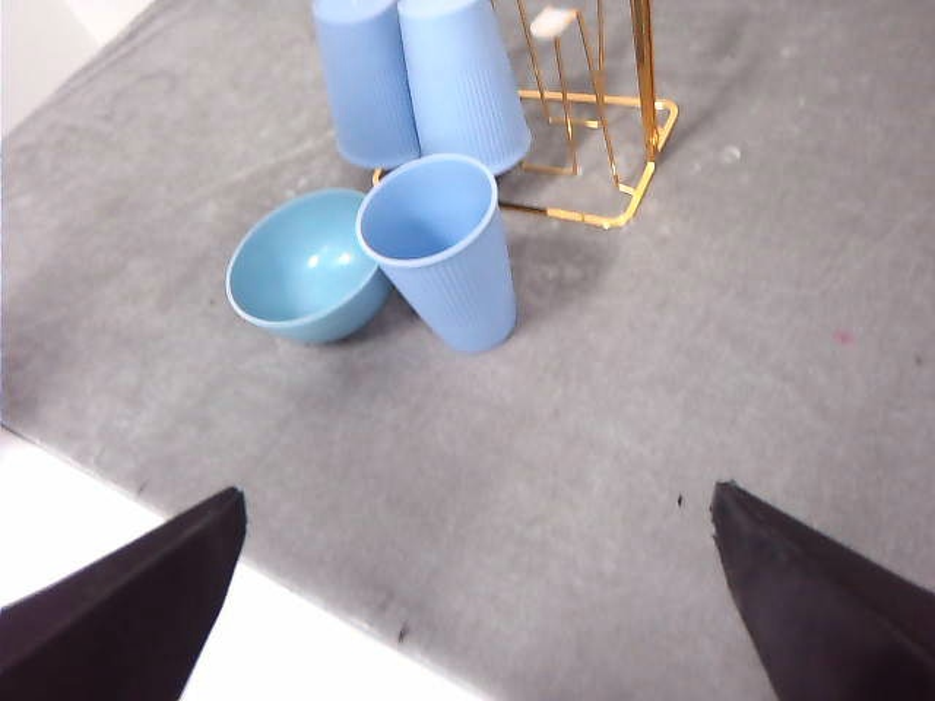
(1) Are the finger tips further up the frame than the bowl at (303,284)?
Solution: no
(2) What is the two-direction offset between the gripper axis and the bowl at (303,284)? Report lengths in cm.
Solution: left: 13.2 / down: 6.2
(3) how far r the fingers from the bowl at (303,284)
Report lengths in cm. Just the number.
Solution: 40.2
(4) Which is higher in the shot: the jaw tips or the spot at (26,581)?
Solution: the jaw tips
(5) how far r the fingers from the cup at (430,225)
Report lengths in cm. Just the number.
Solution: 31.0
